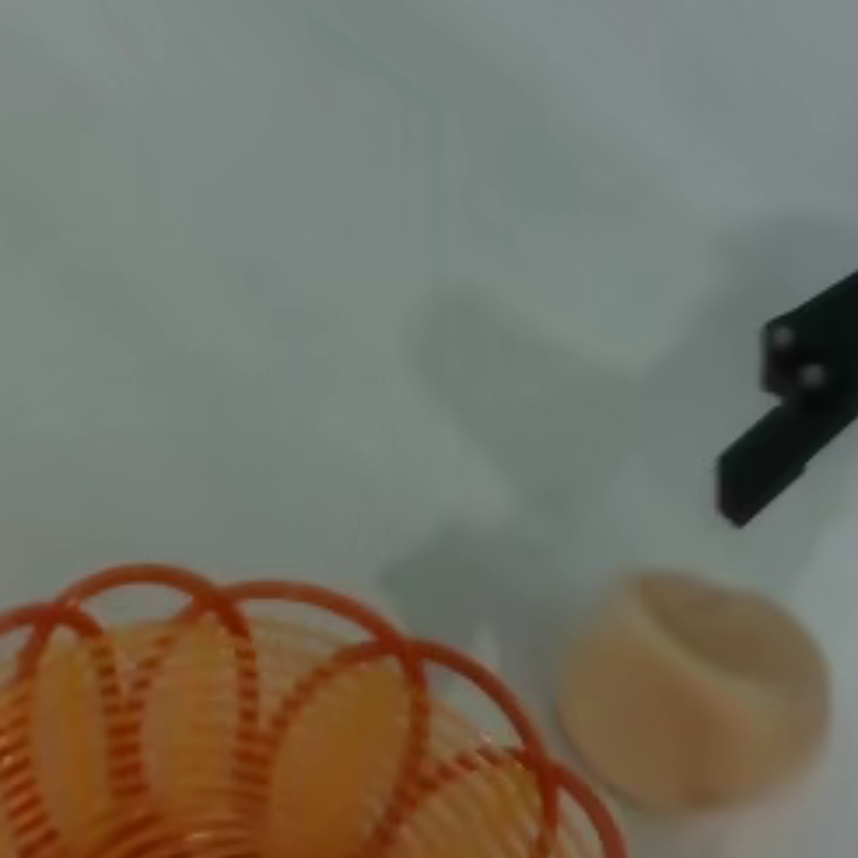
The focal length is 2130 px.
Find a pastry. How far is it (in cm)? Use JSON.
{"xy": [695, 688], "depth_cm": 43.7}
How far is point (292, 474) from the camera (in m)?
0.490
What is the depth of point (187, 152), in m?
0.558
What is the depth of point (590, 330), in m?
0.592
